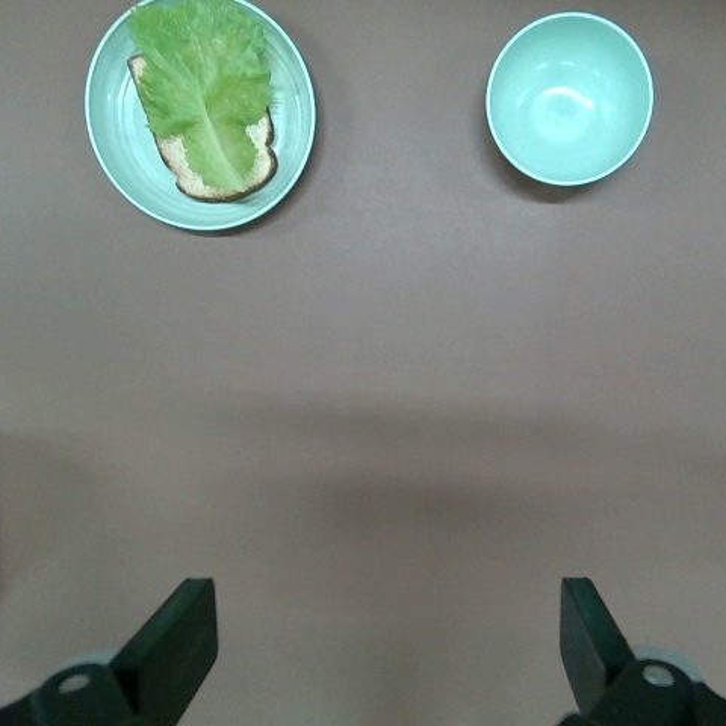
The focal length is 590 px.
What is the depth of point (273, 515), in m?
0.583
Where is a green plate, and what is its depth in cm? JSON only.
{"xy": [124, 147], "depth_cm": 52.2}
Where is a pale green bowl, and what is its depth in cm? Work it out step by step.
Position in the image: (570, 86)
Opposite edges: (486, 99), (652, 99)
Span in pixels = 652 - 486 = 166 px
True span ≈ 13.6 cm
Distance from the camera = focal length · true span / span in pixels = 590 · 13.6 / 166 = 48.3 cm
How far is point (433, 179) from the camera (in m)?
0.535
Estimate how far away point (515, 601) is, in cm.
59.4
